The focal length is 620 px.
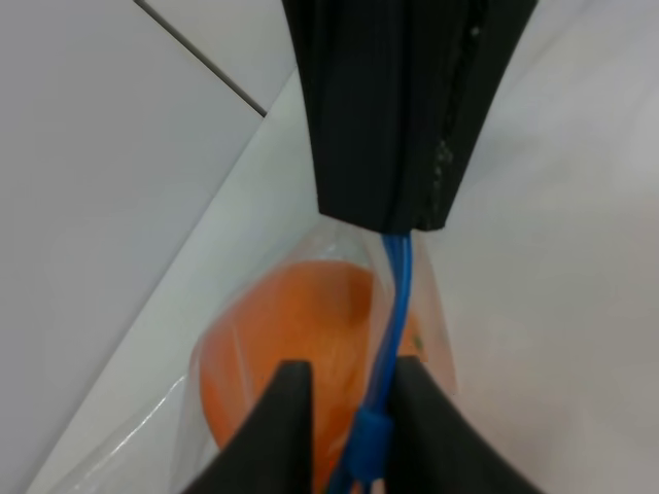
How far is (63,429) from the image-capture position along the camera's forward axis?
1.423 ft

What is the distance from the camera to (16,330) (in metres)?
0.390

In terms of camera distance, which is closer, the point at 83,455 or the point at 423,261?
the point at 423,261

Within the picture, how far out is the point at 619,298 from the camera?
222mm

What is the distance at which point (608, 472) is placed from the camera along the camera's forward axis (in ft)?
0.643

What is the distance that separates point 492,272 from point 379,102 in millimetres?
175

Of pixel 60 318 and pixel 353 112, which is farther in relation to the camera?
pixel 60 318

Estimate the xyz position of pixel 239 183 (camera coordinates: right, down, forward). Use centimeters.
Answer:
(-7.0, -4.9, 45.6)

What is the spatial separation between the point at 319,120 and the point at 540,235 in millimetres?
169

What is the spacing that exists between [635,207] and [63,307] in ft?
1.116

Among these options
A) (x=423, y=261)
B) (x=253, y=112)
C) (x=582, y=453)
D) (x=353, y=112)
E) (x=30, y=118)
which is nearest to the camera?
(x=353, y=112)

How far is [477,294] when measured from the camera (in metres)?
0.263

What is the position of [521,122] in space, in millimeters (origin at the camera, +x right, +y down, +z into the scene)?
(88, -61, 297)

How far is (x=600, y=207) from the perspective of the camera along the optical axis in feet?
0.804

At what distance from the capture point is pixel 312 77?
0.110 m

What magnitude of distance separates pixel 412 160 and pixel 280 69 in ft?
1.349

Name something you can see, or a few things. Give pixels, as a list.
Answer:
- blue zipper strip (400, 309)

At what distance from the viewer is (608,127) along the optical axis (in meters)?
0.262
